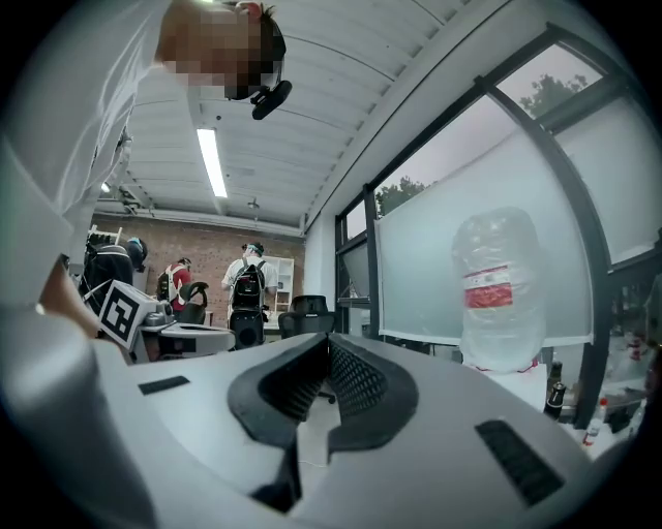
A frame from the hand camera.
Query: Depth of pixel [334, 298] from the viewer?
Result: ~2.40 m
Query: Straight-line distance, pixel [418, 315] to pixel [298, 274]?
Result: ~2.61 m
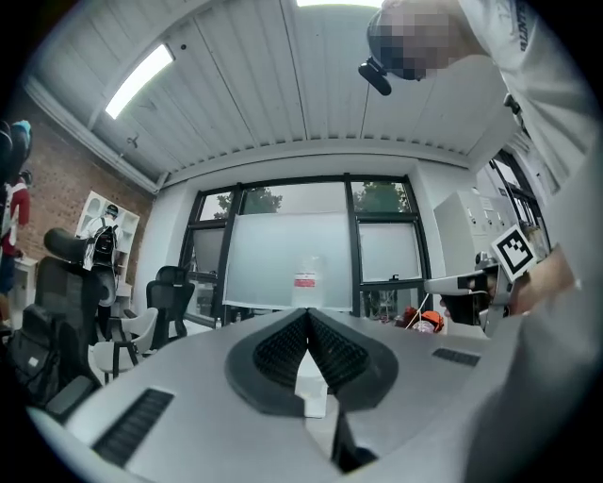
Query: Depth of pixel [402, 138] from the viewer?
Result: ~1.44 m
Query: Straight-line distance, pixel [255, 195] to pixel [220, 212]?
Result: ~0.67 m
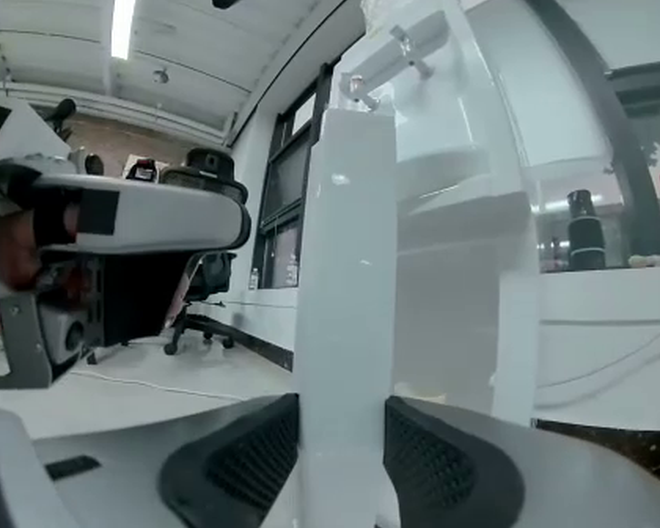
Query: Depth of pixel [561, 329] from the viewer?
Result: ~0.32 m
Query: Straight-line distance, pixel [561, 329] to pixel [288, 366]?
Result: ~0.99 m
